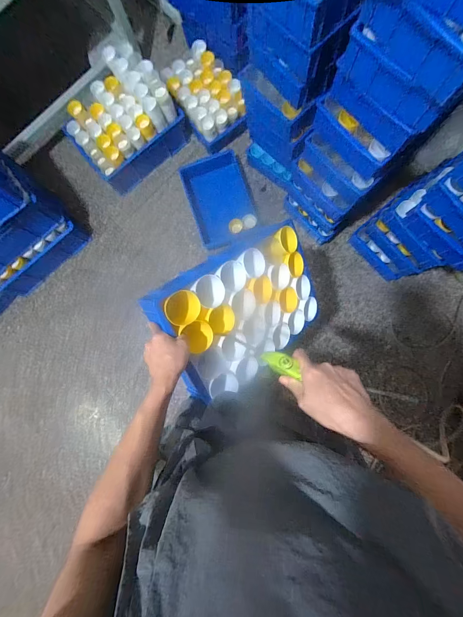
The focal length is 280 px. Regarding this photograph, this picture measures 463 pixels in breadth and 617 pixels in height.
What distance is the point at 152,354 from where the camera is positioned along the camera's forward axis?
17.66 inches

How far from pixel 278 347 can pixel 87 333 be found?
3.399 ft

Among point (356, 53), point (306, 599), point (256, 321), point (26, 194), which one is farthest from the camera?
point (26, 194)

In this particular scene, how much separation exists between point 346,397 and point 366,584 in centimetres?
19.1

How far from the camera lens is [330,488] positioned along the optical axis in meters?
0.244

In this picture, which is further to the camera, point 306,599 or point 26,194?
point 26,194

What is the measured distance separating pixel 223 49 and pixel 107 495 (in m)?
1.729

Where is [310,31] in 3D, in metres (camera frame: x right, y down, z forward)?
(0.200, -0.701, 0.704)

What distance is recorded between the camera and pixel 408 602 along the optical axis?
166 mm

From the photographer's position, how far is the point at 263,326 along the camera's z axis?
0.611 m

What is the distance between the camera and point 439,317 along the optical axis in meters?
1.209

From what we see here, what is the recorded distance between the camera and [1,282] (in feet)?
4.049

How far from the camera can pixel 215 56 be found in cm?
137.2

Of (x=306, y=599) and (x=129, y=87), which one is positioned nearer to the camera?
(x=306, y=599)

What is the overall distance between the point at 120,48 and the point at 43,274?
42.44 inches

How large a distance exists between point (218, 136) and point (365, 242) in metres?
0.851

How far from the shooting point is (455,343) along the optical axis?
1187mm

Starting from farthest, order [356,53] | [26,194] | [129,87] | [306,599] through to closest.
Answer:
[129,87]
[26,194]
[356,53]
[306,599]

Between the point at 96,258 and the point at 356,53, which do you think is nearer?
the point at 356,53

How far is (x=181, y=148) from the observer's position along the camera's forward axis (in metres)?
1.427

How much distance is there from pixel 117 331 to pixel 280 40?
4.048 ft

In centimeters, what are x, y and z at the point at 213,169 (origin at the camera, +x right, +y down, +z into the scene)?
(-8.4, -65.0, 129.9)

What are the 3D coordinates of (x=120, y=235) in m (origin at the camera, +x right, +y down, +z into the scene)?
(-0.554, -0.365, 1.390)
